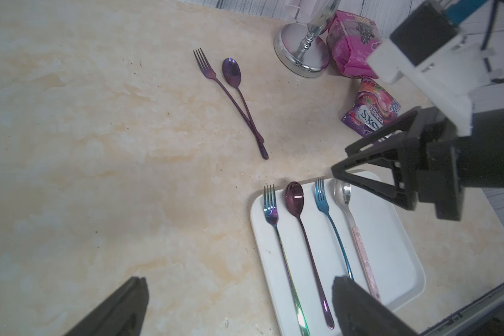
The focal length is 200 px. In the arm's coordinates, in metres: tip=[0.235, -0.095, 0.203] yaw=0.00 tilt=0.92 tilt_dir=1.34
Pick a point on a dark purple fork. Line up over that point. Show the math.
Dark purple fork: pixel (206, 67)
Going straight down, the gripper lands at: (189, 266)
Offset right in the picture ≈ 0.005 m
Offset up in the picture ≈ 0.316 m
Picture right, in the arm's axes = (cos(yaw), sin(yaw)) = (cos(0.00), sin(0.00)) = (1.000, 0.000)
Picture up, in the arm's axes = (-sin(yaw), cos(yaw)) = (0.000, 1.000)
Move = offset right × picture right + offset up × picture up = 0.005 × (1.000, 0.000) + 0.316 × (0.000, 1.000) = (0.005, 0.316) m
New position = tip + move = (0.235, -0.095) + (0.005, 0.316) = (0.240, 0.221) m
Length of the move = √(0.005² + 0.316²) = 0.316 m
Lined up to begin with (within 0.02 m)? 0.316 ≥ 0.02, so no
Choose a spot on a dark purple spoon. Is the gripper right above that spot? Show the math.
Dark purple spoon: pixel (231, 72)
Going straight down, the gripper lands at: (189, 266)
Offset right in the picture ≈ 0.051 m
Offset up in the picture ≈ 0.310 m
Picture right, in the arm's axes = (cos(yaw), sin(yaw)) = (cos(0.00), sin(0.00)) = (1.000, 0.000)
Picture up, in the arm's axes = (-sin(yaw), cos(yaw)) = (0.000, 1.000)
Move = offset right × picture right + offset up × picture up = 0.051 × (1.000, 0.000) + 0.310 × (0.000, 1.000) = (0.051, 0.310) m
New position = tip + move = (0.235, -0.095) + (0.051, 0.310) = (0.286, 0.215) m
Length of the move = √(0.051² + 0.310²) = 0.314 m
Lined up (within 0.02 m)? 0.314 ≥ 0.02, so no
